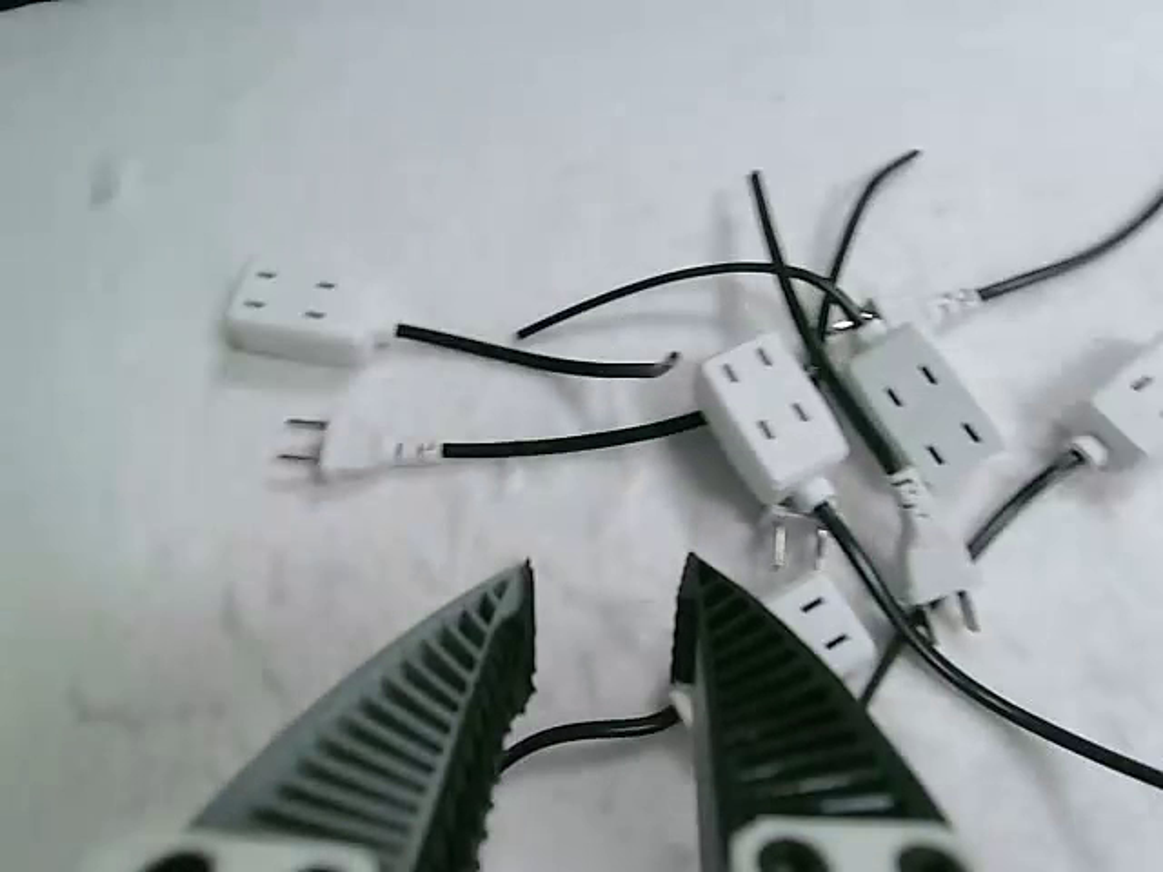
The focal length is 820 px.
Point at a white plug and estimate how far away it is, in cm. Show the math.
Location: (300, 313)
Edge pixels: (231, 302), (378, 326)
Apparent span = sqrt((378 - 231)**2 + (326 - 302)**2) = 149 px
Physical span ~ 5.0 cm
Distance from the camera = focal length * physical span / apparent span = 820 * 5.0 / 149 = 27.5 cm
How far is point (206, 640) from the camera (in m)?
0.261
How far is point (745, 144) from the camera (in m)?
0.324
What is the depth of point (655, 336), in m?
0.293
